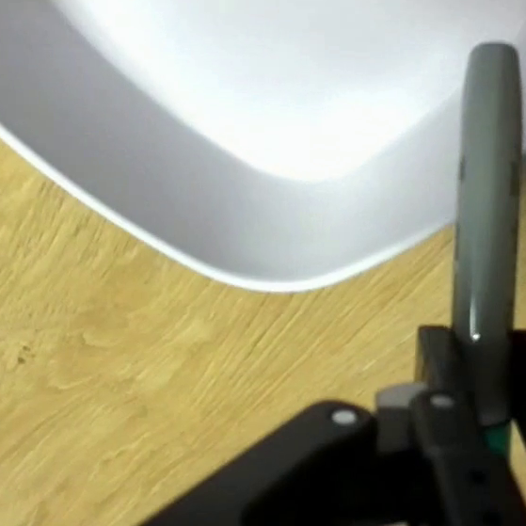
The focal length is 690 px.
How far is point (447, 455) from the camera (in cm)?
10.3
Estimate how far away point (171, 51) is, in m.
0.24
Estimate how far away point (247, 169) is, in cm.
26.4
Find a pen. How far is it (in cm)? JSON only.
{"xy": [489, 223], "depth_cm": 15.6}
